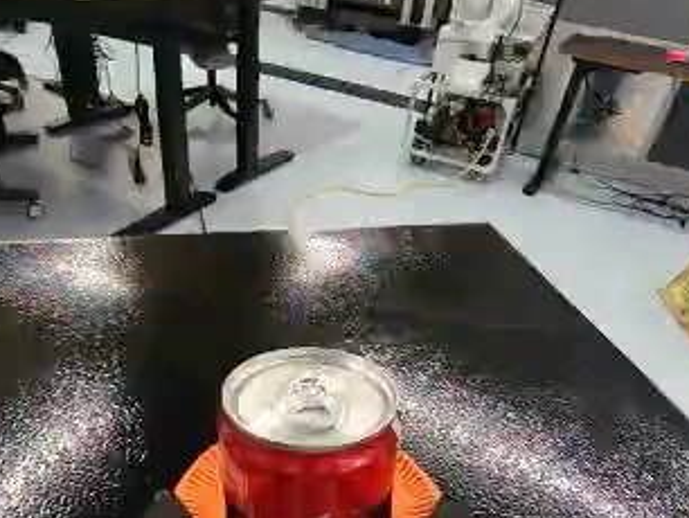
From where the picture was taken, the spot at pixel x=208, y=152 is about 111 in away.
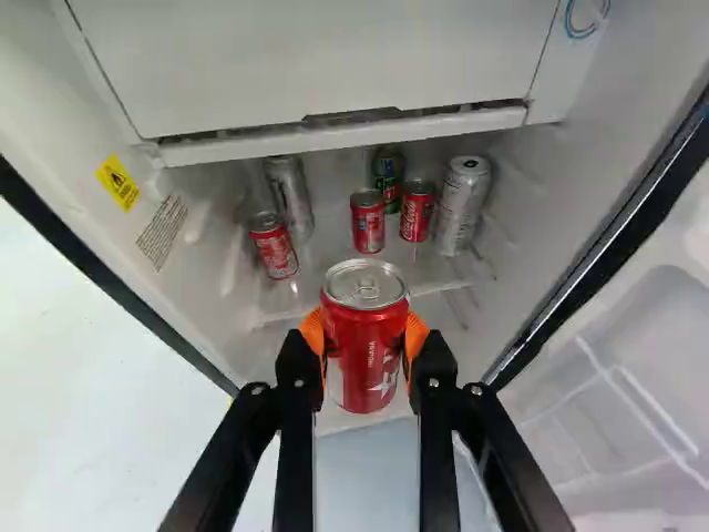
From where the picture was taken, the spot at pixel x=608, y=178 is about 9 in away.
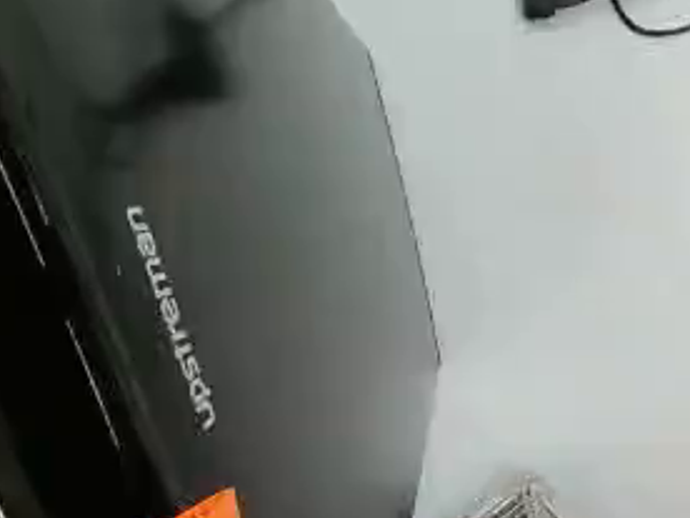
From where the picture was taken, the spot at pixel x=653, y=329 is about 34 in away.
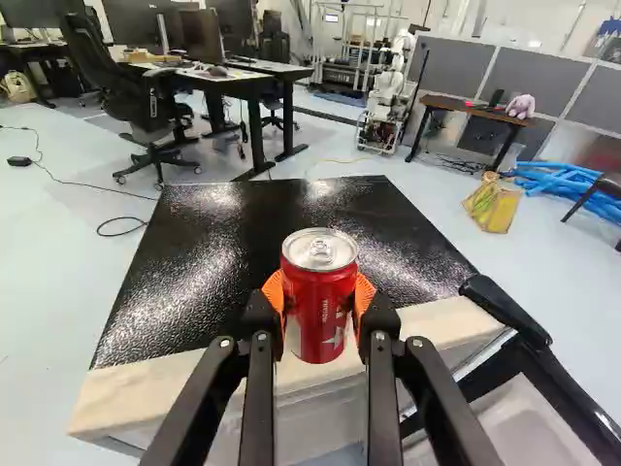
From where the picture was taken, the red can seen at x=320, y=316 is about 7 in away.
